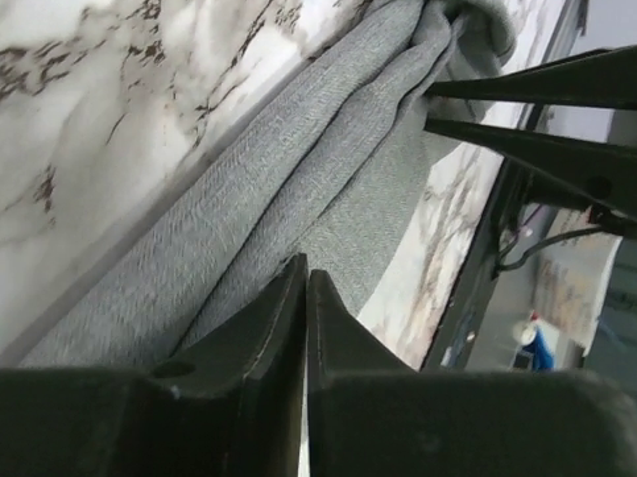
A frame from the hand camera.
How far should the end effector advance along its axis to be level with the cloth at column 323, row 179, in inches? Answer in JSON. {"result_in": 1.0}
